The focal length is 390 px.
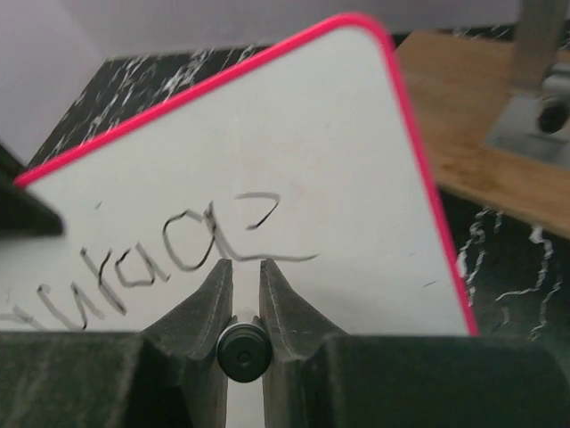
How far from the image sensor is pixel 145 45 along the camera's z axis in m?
0.785

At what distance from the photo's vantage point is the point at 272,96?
0.690 ft

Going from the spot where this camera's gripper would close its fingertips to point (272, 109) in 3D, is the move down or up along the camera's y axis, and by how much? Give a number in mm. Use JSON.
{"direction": "up", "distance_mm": 76}

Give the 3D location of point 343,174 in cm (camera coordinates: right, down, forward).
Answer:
(3.3, -2.3, 23.0)

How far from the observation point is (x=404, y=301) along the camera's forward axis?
0.266 metres

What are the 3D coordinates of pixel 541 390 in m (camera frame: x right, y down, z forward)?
(0.021, 0.015, 0.033)

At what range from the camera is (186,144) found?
0.700ft

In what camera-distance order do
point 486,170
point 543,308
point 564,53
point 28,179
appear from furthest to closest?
point 564,53, point 486,170, point 543,308, point 28,179

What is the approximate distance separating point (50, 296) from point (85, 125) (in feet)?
1.908

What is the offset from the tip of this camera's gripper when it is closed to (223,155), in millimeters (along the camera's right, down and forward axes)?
(-14, -52, 70)

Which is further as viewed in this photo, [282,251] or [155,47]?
[155,47]

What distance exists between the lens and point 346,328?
0.876 ft

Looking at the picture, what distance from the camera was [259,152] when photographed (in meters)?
0.220

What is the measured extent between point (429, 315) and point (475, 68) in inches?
14.01

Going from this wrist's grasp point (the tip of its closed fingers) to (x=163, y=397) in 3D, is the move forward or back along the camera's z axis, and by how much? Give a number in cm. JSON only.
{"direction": "back", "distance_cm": 10.4}

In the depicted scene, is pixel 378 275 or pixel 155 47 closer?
pixel 378 275

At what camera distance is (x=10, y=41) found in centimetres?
68.5

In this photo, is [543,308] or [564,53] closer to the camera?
[543,308]

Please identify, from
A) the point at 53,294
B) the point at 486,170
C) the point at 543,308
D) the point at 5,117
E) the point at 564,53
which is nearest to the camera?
the point at 53,294

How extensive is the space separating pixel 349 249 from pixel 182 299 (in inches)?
4.43

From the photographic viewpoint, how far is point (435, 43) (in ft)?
1.764

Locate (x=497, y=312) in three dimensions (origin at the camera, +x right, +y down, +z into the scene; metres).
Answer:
(0.182, 0.085, 0.347)

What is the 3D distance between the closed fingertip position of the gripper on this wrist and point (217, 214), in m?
0.087

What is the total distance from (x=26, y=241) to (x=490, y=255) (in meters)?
0.381

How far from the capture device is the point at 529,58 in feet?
1.169

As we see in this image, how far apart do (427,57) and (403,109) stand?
36.1 cm

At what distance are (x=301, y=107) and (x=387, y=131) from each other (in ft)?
0.167
